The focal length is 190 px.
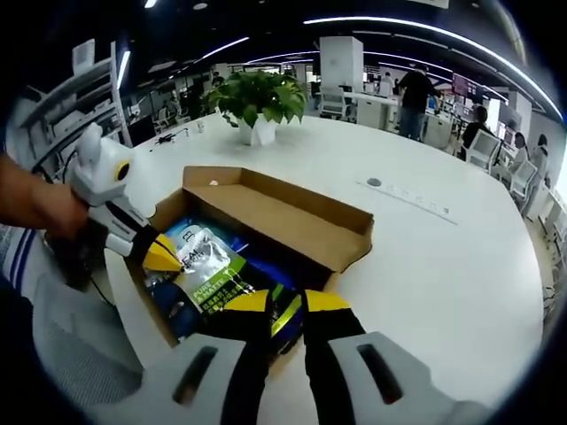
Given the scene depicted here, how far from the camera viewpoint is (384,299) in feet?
0.693

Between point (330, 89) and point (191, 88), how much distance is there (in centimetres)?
492.3

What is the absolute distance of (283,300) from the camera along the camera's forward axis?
6.43 inches

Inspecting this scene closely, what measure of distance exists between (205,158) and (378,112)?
9.369 feet

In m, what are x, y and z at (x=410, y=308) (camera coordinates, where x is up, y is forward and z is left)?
(-0.140, 0.191, -0.178)

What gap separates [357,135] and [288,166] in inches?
17.08

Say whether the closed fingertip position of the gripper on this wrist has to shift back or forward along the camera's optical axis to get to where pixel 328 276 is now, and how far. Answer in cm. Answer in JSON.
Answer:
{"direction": "forward", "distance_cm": 4.4}

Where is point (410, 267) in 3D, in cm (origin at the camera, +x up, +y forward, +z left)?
(-9.5, 24.2, -20.6)

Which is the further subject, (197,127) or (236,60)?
(236,60)

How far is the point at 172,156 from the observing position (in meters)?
0.730

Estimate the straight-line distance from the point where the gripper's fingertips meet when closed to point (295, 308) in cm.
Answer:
4.6

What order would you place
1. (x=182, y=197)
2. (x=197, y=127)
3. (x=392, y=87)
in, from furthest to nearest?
(x=392, y=87), (x=197, y=127), (x=182, y=197)

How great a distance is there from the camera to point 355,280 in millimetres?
243

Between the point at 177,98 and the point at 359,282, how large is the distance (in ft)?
22.562

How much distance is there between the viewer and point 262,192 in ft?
1.294

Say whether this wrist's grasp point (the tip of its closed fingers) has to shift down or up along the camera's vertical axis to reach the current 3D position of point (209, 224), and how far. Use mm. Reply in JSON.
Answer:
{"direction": "up", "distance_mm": 31}

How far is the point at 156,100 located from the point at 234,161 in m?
6.533

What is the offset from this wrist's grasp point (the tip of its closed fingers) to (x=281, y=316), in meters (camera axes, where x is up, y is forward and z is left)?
(-0.042, 0.022, 0.014)

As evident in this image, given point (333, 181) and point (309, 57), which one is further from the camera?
point (309, 57)

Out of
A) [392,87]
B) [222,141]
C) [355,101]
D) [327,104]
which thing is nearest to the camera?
[222,141]

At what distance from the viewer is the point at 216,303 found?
16.1cm

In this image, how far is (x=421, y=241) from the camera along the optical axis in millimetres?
280

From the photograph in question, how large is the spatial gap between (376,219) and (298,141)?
47.3 cm

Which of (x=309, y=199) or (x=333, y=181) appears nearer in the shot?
(x=309, y=199)

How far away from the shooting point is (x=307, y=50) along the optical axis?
13.931ft

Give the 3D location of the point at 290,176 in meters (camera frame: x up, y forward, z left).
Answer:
(0.085, 0.481, -0.016)

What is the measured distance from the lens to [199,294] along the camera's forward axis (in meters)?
0.168
